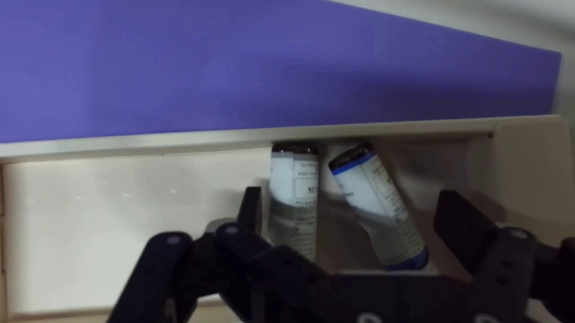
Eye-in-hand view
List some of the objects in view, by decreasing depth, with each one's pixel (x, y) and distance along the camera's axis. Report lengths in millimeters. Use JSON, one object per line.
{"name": "purple board", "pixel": [69, 69], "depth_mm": 174}
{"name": "white tray", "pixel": [78, 216], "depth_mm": 170}
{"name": "white labeled bottle", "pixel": [366, 185], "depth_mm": 152}
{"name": "white labeled bottle", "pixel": [294, 179], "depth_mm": 152}

